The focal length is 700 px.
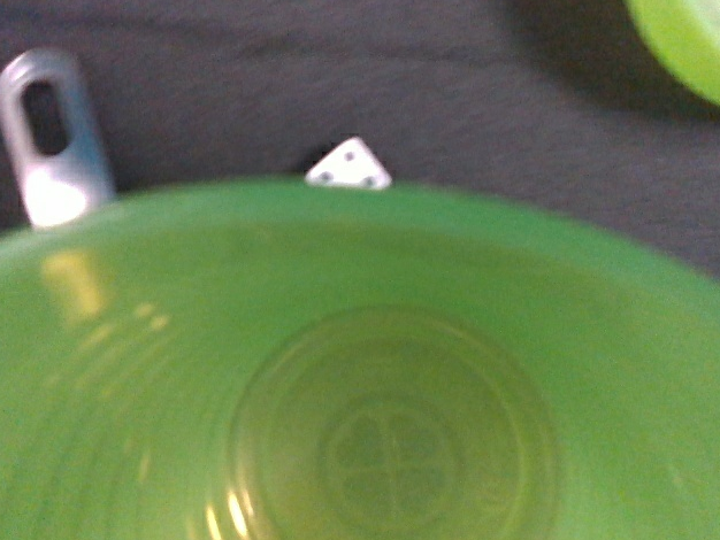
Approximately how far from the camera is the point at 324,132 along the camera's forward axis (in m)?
0.202

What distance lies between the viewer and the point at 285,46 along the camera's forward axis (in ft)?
0.661

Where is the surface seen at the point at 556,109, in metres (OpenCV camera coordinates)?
(0.056, -0.046, 0.201)

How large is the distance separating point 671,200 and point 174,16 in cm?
15.1

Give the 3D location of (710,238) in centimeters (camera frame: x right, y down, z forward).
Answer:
(10.0, -0.9, 20.1)

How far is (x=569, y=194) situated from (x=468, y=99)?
4.0 centimetres

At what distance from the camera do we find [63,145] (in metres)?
0.198

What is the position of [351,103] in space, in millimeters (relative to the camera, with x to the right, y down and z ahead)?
(-2, -48, 202)

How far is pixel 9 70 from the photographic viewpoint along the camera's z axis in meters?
0.198

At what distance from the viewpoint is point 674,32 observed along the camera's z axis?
190 mm

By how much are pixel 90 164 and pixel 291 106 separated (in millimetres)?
58

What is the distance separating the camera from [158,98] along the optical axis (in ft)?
0.663

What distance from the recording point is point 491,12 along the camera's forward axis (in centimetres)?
20.1

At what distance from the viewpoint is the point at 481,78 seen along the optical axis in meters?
0.201

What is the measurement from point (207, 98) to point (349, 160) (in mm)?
46

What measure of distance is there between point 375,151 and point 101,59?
8.2 centimetres

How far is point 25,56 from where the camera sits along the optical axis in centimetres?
19.9

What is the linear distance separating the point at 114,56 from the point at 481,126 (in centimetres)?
10.7
